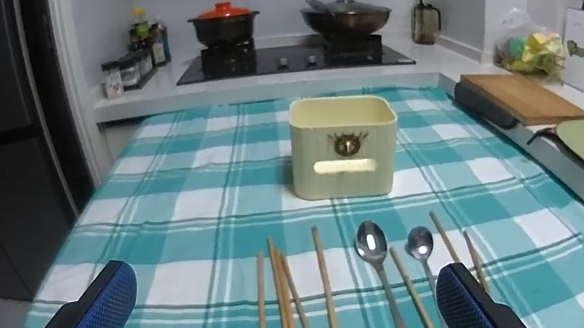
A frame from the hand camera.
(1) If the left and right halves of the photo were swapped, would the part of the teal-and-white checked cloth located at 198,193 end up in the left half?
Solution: no
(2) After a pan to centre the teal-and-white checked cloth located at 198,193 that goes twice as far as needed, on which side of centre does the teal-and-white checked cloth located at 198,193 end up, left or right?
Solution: right
